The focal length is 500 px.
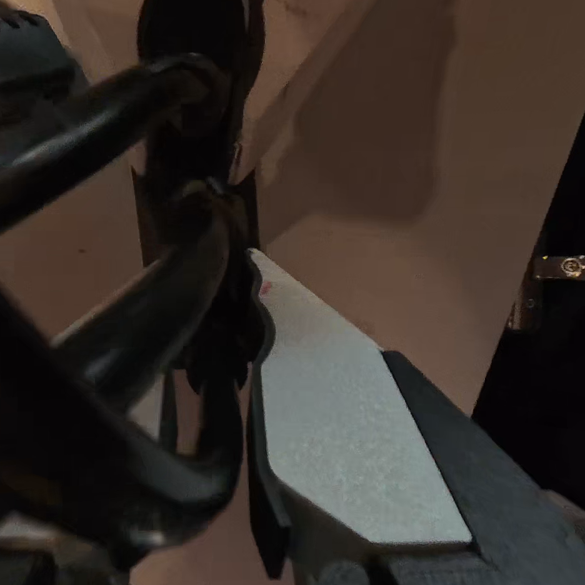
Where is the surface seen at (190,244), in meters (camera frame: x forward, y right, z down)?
(0.091, -0.019, -0.009)

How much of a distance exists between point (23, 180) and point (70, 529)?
1.59 inches

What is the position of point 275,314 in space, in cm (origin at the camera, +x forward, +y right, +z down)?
(10.6, -0.5, 0.5)

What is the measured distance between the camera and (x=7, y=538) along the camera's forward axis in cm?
5.9

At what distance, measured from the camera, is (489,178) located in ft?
0.68

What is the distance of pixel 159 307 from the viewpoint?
7.0cm

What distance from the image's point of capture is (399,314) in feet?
0.69

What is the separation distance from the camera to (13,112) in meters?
0.13

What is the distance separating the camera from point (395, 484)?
74 mm

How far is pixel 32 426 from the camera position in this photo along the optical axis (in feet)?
0.14

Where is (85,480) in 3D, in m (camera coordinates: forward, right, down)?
(0.051, -0.022, 0.020)

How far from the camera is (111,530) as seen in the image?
2.25 inches

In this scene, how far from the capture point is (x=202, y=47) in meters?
0.11
